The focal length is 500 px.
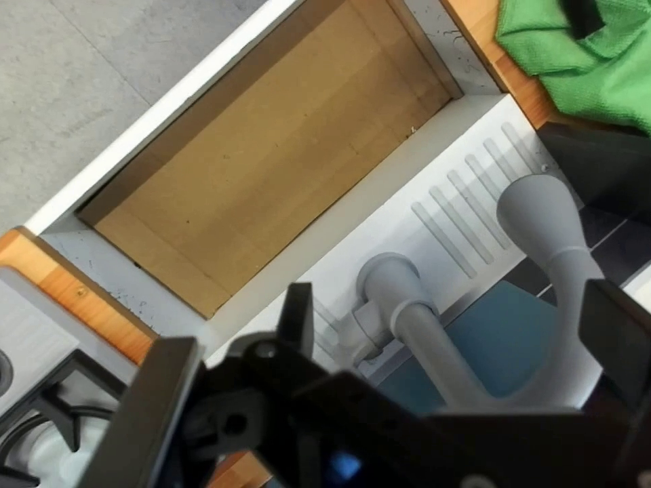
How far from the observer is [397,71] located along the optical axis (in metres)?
0.440

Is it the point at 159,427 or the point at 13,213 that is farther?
the point at 13,213

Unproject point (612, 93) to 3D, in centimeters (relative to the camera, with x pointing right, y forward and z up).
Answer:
(19.8, 32.8, 10.4)

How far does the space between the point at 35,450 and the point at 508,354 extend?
1.058 ft

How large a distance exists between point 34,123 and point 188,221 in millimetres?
558

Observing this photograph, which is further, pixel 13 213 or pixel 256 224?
pixel 13 213

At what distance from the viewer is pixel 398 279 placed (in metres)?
0.352

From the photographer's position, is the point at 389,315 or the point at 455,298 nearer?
the point at 389,315

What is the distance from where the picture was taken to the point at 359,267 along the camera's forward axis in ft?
1.263

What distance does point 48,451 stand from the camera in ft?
1.171

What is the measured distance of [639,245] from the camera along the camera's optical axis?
0.322 metres

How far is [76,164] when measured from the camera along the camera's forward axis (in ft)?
2.860

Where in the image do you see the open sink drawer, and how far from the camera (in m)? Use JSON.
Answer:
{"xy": [285, 156], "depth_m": 0.445}

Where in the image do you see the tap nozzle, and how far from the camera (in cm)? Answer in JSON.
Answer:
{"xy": [433, 346], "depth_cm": 26.8}

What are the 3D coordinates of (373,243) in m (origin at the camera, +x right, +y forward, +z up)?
(0.037, 0.382, 0.000)

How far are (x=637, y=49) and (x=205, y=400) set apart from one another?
37.2cm

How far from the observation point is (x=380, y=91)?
17.47 inches

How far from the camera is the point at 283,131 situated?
17.21 inches

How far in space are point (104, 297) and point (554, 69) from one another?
1.183 ft
